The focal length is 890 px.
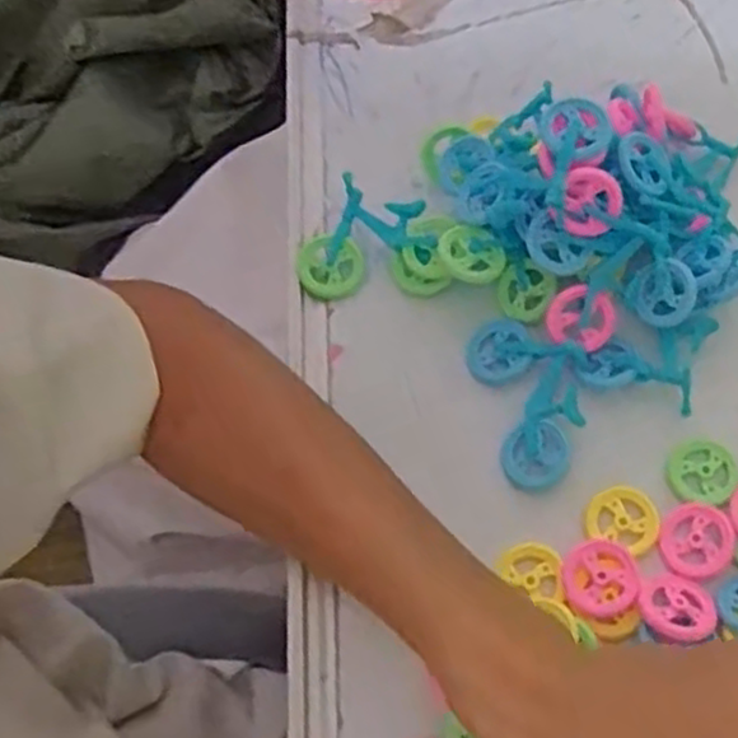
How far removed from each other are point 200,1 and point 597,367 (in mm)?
719

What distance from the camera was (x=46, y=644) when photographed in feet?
1.483

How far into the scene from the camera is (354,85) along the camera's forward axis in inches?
18.80

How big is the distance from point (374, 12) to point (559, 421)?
0.269 m

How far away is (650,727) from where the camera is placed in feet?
0.755

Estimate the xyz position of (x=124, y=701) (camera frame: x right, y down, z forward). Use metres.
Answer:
(-0.110, 0.156, 0.454)

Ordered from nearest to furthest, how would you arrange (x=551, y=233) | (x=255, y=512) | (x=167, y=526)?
(x=255, y=512), (x=551, y=233), (x=167, y=526)

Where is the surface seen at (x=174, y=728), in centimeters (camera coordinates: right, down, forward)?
(-8.6, 16.7, 44.5)

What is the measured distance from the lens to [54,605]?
464 millimetres

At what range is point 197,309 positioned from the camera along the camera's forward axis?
1.256 feet

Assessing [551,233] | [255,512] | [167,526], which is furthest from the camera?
[167,526]

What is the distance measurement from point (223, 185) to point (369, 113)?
379mm

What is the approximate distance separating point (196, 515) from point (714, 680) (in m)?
0.591

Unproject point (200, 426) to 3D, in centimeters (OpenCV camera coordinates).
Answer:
(-5.7, 2.0, 33.3)

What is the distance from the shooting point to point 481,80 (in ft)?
1.551

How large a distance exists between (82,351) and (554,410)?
0.180 m

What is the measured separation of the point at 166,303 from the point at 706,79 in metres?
0.297

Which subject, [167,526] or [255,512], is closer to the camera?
[255,512]

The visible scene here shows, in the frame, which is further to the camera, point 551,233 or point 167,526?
point 167,526

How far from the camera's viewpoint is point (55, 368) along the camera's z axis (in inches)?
12.34

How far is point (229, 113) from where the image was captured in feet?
3.086

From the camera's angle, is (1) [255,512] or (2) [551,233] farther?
(2) [551,233]

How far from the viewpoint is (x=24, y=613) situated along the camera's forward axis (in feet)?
1.510
